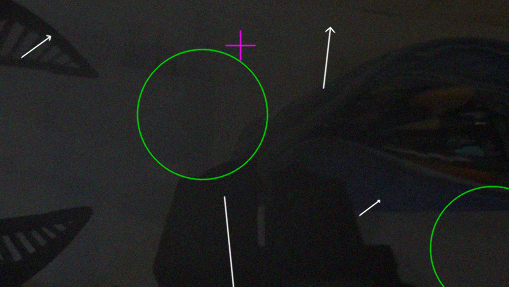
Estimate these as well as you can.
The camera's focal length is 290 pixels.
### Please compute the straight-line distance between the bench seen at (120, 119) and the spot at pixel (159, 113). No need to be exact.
2 in.

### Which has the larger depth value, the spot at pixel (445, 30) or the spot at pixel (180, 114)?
The spot at pixel (180, 114).

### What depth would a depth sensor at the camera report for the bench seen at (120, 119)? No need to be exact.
13 in.

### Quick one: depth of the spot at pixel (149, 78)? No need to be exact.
12 in.

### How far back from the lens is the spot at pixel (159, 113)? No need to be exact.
12 in.

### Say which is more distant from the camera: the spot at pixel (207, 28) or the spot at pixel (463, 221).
The spot at pixel (207, 28).

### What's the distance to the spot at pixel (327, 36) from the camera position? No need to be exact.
11 in.

